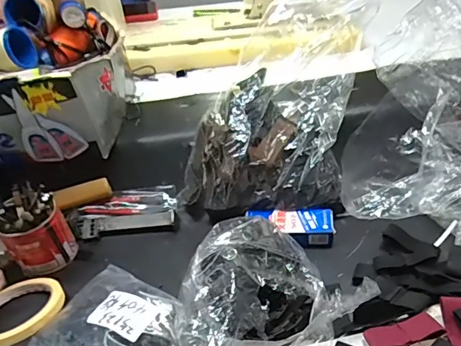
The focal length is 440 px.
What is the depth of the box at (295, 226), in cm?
53.5
